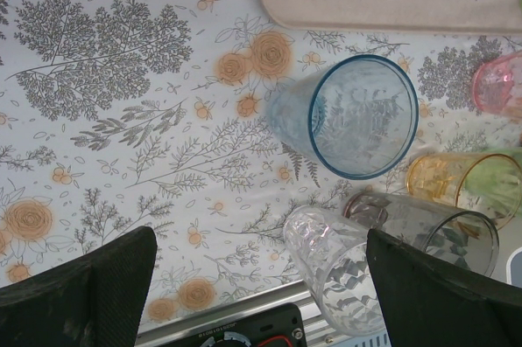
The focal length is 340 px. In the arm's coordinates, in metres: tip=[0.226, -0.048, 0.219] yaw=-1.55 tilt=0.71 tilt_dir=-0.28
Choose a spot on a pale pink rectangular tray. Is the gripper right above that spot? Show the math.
Pale pink rectangular tray: pixel (436, 7)
Spot straight below the gripper: (210, 170)
Gap right in the image ≈ 0.249 m
Gap up in the image ≈ 0.172 m
Image right, in the arm's axes = (cos(yaw), sin(yaw)) = (cos(-1.55), sin(-1.55)) = (0.021, -1.000)
Image up, in the arm's axes = (-sin(yaw), cos(yaw)) = (1.000, 0.021)
Move = gap right * image right + gap up * image up = 0.249 * (0.021, -1.000) + 0.172 * (1.000, 0.021) = (0.177, -0.245) m
New position = tip + move = (0.226, -0.048) + (0.177, -0.245) = (0.403, -0.293) m
Length of the move = sqrt(0.177^2 + (-0.245)^2) = 0.302 m
Lined up (within 0.02 m)? 0.302 >= 0.02, so no
